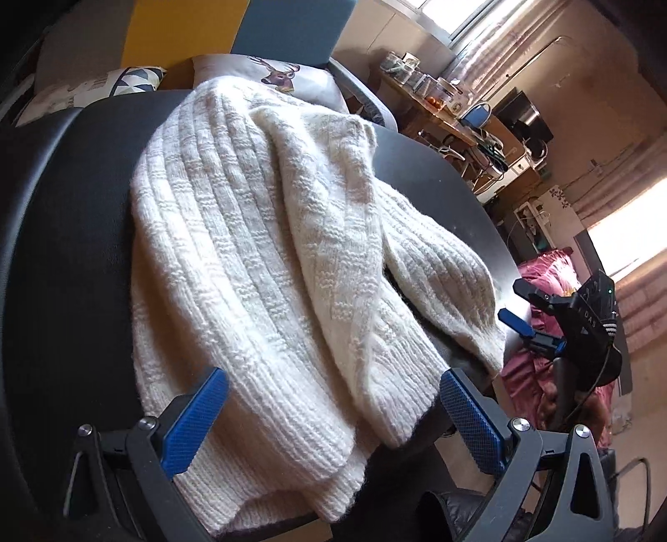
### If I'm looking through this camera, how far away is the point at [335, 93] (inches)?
That's 26.3 in.

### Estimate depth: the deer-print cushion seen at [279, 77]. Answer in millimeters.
Close to 549 mm.

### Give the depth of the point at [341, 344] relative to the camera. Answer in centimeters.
It's about 16.7 cm away.

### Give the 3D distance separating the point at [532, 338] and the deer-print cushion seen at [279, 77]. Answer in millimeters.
Best guess: 861 mm.

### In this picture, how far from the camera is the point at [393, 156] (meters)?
It's about 0.443 m away.

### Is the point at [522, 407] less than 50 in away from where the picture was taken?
yep

